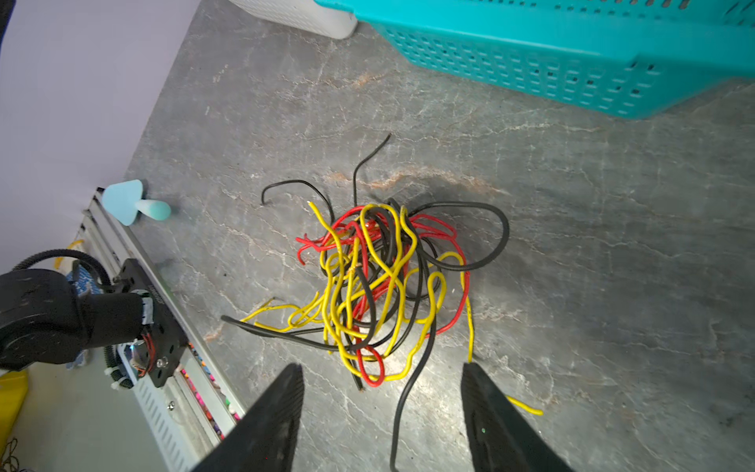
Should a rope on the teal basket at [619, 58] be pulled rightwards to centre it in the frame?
no
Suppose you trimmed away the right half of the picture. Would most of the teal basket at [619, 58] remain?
no
